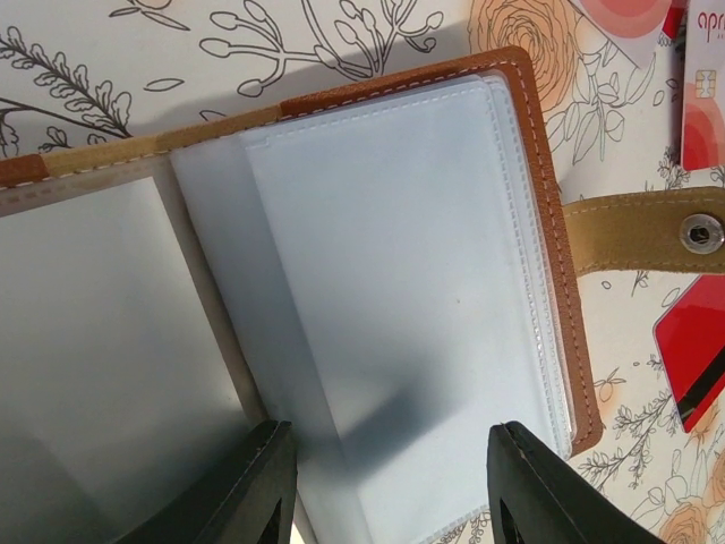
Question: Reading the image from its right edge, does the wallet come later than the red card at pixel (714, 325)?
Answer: yes

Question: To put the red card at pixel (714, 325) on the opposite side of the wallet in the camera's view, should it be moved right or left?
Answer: left

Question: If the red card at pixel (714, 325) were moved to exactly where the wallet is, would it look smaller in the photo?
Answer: no

